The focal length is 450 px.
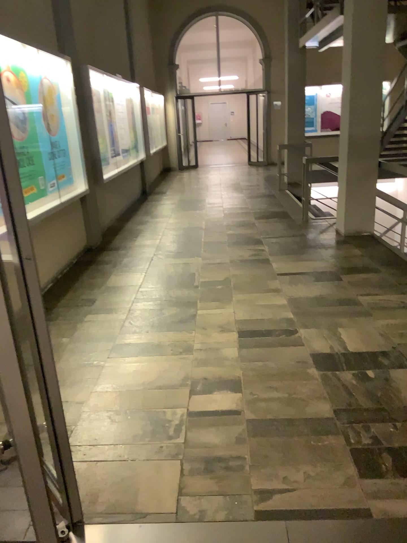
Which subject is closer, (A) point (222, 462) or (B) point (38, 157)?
(A) point (222, 462)

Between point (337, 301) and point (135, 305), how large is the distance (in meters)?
1.69

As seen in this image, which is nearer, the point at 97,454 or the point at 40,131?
the point at 97,454

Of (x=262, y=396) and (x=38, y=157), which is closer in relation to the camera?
(x=262, y=396)

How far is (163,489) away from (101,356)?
131cm

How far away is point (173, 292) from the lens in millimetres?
4086

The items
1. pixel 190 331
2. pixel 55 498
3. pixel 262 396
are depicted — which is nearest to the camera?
pixel 55 498

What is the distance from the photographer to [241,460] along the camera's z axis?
6.64 ft

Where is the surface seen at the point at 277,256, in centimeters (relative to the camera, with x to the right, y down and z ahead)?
(81, -10, 488)

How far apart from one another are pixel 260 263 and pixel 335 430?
2.68m

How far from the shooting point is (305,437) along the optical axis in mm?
2146

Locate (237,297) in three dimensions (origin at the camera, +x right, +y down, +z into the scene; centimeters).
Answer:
(30, 27, 390)

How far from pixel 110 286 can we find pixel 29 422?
2950mm

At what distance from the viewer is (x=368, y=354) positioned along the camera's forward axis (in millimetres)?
2869

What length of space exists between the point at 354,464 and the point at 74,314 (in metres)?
2.57

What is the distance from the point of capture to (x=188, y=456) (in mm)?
2074

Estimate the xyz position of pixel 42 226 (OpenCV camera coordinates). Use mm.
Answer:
(-1518, -365, 4266)

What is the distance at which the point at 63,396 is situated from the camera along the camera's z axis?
8.55ft

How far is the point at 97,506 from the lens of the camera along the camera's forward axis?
181 centimetres

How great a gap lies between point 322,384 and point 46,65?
386 centimetres

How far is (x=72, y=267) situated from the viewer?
497 cm

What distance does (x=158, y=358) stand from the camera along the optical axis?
2969mm

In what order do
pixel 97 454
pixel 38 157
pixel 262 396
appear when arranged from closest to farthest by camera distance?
pixel 97 454 < pixel 262 396 < pixel 38 157
